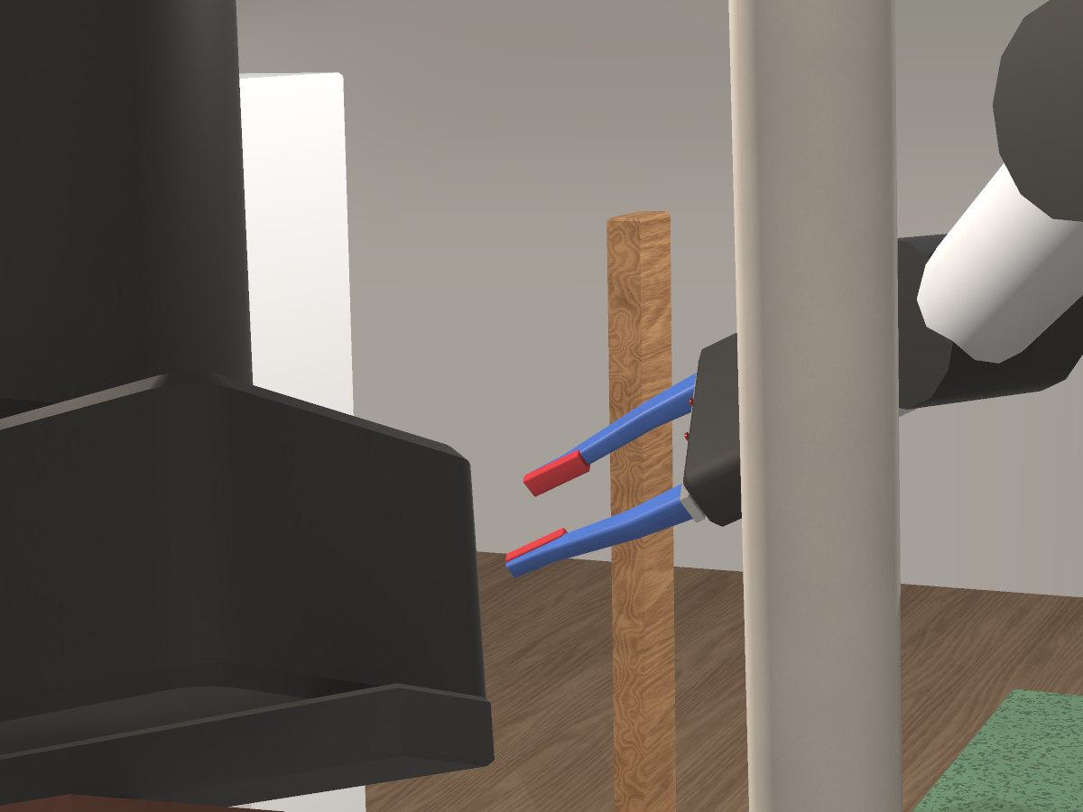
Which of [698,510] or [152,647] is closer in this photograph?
[152,647]

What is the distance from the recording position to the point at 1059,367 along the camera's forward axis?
1290 millimetres

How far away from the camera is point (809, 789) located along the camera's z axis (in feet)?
2.096

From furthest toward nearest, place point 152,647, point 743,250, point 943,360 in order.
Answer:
point 943,360 > point 743,250 > point 152,647

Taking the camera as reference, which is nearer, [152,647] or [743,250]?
[152,647]

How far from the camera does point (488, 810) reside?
13.472ft

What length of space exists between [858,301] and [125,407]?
0.424m

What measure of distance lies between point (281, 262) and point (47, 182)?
2.590 metres

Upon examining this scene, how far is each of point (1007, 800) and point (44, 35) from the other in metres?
1.120

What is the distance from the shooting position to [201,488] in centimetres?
19.7

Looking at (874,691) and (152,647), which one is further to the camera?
(874,691)

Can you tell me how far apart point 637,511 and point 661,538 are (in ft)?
6.902

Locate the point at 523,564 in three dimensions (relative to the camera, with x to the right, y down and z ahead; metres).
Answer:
(-0.010, 0.089, 1.365)

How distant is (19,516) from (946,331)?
3.465 ft

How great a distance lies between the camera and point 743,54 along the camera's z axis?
0.603m

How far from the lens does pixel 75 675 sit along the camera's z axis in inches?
7.80

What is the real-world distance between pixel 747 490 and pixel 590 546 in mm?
712

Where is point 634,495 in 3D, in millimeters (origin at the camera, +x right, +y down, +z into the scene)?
(129, 124, 3349)

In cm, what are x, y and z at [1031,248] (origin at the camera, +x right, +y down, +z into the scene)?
(21.7, -7.0, 107.9)

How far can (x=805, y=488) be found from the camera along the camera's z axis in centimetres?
61.9

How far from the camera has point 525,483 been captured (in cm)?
143.4

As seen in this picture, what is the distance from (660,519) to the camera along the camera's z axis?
1.316m

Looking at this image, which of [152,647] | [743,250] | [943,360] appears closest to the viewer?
[152,647]
